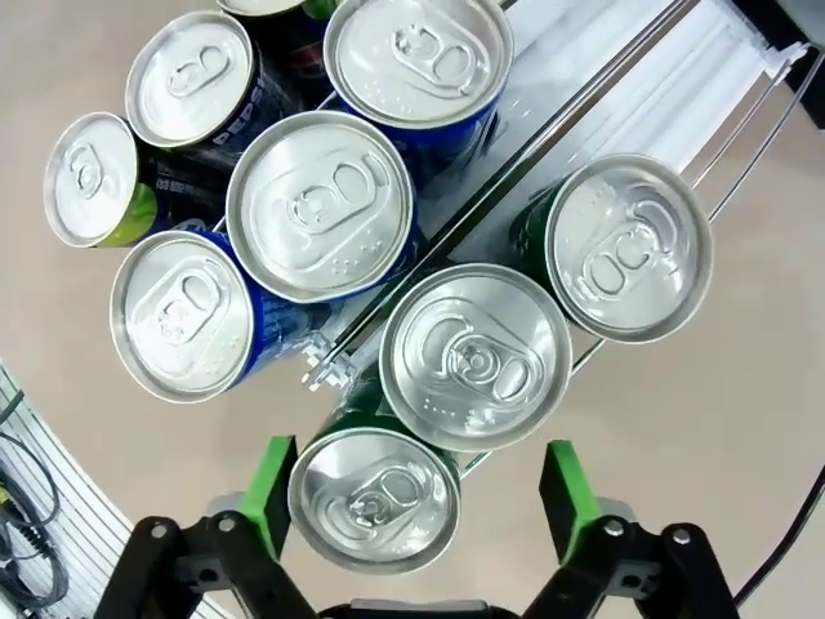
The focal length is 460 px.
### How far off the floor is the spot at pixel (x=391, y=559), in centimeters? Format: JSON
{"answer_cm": 13.9}

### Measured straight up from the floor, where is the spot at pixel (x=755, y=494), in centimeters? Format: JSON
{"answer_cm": 0.0}

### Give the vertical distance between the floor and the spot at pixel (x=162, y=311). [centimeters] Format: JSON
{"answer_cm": 14.0}

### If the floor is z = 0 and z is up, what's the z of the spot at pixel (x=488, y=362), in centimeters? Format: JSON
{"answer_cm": 14.0}

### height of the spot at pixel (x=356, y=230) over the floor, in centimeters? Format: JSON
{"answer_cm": 13.9}

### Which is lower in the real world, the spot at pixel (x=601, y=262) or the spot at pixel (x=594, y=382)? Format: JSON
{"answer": "spot at pixel (x=594, y=382)"}

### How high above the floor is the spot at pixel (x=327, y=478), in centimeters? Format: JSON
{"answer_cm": 14.0}

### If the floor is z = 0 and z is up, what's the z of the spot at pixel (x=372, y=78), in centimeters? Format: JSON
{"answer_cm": 13.8}

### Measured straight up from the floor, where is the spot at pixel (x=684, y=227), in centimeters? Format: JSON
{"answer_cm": 13.8}

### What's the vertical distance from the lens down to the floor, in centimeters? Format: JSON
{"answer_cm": 26.0}

